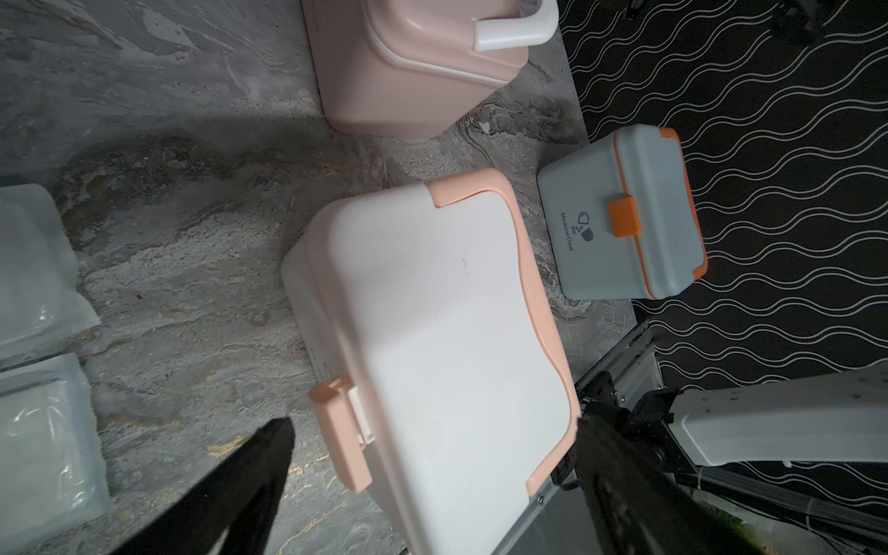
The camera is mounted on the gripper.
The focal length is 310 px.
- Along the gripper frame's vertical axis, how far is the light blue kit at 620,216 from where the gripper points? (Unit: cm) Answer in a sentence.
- The gripper's vertical error to the light blue kit at 620,216, expressed in its own frame, is 4.2 centimeters down.
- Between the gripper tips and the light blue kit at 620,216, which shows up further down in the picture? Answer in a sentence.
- The gripper tips are further down in the picture.
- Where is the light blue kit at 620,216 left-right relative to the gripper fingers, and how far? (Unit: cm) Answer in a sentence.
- The left-right offset of the light blue kit at 620,216 with respect to the end effector is 23.7 centimeters right.
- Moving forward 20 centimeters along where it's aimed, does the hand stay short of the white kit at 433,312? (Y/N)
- N
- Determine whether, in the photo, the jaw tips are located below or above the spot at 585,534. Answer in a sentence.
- In the photo, the jaw tips are above the spot at 585,534.
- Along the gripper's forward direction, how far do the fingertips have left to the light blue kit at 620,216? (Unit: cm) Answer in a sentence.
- The light blue kit at 620,216 lies ahead of the gripper tips, along the gripper axis, by 32.2 centimeters.
